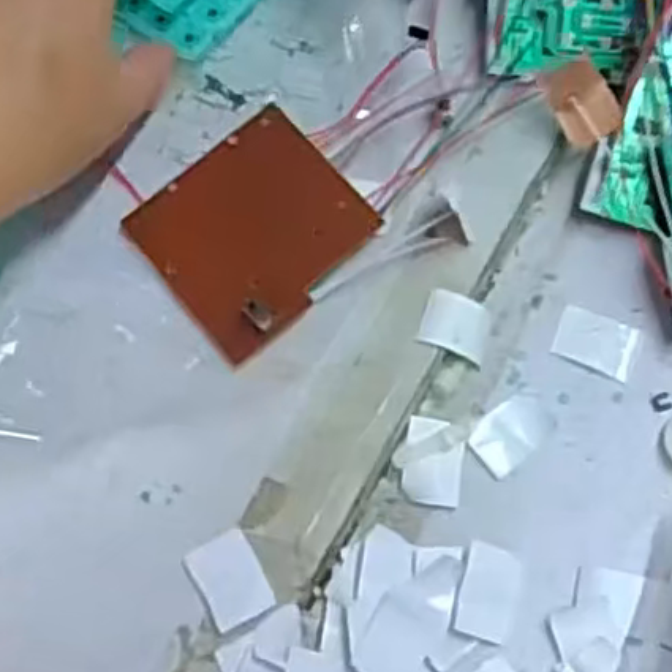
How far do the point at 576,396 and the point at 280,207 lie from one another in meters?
0.125

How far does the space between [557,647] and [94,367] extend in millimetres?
183

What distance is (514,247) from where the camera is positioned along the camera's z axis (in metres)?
0.373

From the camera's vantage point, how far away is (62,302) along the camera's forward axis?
0.372m

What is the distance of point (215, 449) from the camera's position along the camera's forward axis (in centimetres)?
34.7

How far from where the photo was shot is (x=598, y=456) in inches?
13.54

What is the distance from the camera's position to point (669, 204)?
0.349m

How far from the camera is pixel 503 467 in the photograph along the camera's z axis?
34.4cm

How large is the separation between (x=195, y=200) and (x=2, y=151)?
0.077 meters

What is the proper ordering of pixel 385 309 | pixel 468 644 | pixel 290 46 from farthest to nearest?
1. pixel 290 46
2. pixel 385 309
3. pixel 468 644

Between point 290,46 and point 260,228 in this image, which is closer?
point 260,228

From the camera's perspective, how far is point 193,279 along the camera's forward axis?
14.43 inches

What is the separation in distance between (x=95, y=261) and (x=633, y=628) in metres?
0.226

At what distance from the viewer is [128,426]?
35.3 cm

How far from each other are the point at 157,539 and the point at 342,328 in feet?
0.309

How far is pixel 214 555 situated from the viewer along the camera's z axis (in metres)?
0.333

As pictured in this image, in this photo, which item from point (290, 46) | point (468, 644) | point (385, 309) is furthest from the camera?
point (290, 46)

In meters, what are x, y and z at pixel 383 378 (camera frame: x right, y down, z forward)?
(0.016, 0.015, 0.350)

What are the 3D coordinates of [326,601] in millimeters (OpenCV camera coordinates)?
(-3, 87, 331)

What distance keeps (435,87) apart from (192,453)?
16.0cm

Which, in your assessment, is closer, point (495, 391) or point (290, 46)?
point (495, 391)

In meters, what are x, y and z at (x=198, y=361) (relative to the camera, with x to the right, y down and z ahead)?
(-0.047, 0.009, 0.358)
